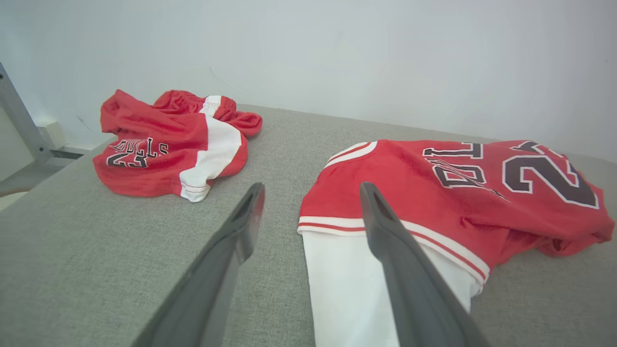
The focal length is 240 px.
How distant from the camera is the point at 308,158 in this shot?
31.5 centimetres

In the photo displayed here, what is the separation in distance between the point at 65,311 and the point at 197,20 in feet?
2.054

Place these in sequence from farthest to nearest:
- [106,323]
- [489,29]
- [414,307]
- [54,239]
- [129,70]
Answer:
[129,70]
[489,29]
[54,239]
[106,323]
[414,307]

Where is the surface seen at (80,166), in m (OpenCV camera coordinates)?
(-0.283, -0.022, 0.275)

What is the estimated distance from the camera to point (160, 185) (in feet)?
0.782

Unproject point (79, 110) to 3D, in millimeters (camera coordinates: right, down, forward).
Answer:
(-707, -228, 678)

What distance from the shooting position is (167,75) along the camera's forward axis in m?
0.614

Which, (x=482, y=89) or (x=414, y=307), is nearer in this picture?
(x=414, y=307)

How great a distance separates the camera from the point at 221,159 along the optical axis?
0.872 ft

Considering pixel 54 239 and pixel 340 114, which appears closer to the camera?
pixel 54 239

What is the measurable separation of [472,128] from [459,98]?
0.101 m

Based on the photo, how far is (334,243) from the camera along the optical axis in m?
0.212

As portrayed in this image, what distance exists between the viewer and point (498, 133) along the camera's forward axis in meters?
0.634

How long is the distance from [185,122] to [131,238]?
0.483 feet

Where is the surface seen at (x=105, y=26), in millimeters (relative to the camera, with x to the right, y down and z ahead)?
(-514, -401, 551)

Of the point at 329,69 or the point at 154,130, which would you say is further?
the point at 329,69

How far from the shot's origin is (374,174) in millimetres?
241

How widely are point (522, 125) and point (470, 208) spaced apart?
0.622m

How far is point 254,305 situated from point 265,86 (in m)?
0.569

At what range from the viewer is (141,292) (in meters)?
0.174

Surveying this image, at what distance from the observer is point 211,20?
0.541 metres

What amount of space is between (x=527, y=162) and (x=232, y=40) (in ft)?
2.051

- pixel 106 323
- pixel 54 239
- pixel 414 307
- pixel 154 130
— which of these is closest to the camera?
pixel 414 307
